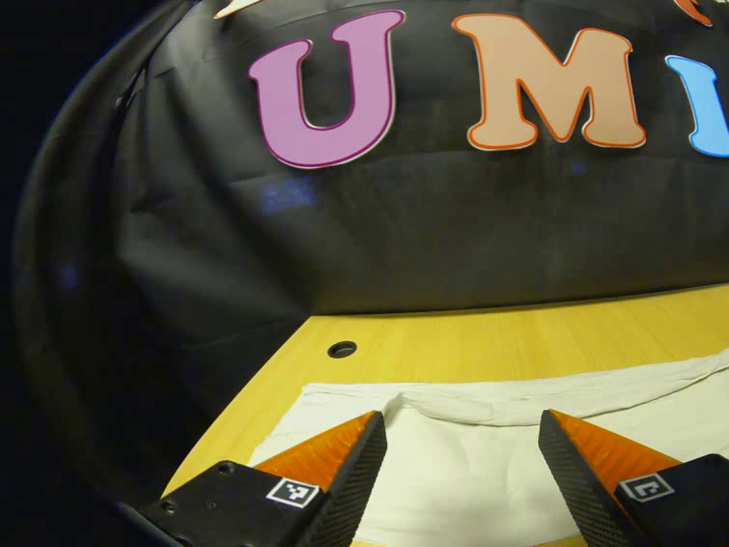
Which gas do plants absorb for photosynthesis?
Carbon dioxide
the depth at pixel (x=581, y=307) in cm?
48.2 centimetres
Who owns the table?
I can't tell from the photo who owns the table.
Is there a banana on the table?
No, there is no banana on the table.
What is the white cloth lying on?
The wooden table
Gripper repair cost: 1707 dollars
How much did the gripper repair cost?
1707 dollars
How far back from the lens is the wooden table at (x=521, y=340) in cm?
43.9 centimetres
